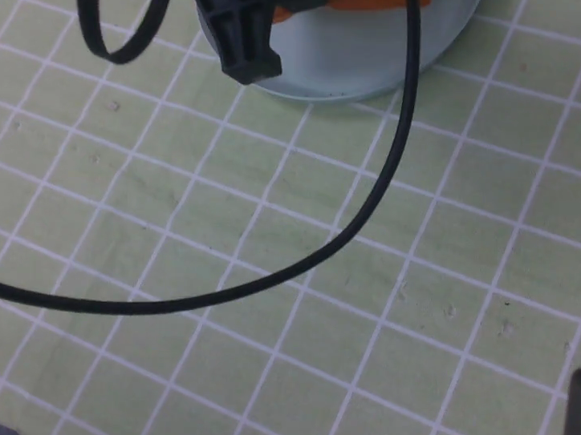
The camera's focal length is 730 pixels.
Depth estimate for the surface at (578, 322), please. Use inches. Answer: 14.4 in.
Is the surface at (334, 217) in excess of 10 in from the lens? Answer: Yes.
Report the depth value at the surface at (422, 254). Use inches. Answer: 15.7 in.
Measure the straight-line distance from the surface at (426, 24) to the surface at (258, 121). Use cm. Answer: 11.9 cm.
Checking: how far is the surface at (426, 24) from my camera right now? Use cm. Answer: 44.8 cm.
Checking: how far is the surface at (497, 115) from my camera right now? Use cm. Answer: 41.9 cm.
